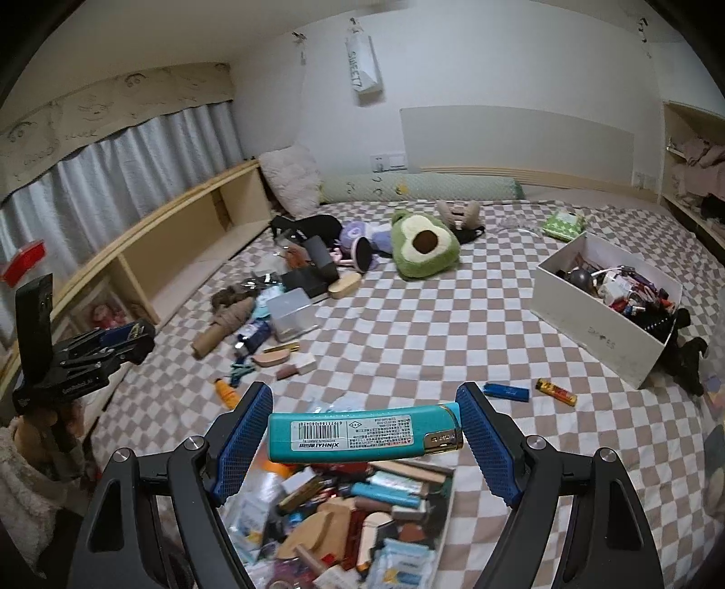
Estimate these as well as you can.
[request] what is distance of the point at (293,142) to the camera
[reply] ~121.8 cm.
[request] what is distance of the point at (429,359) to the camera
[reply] ~49.4 cm.
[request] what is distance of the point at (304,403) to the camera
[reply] ~46.4 cm.
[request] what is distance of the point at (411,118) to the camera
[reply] ~100.4 cm.
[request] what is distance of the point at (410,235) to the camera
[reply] ~67.0 cm.
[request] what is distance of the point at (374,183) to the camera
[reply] ~116.1 cm.
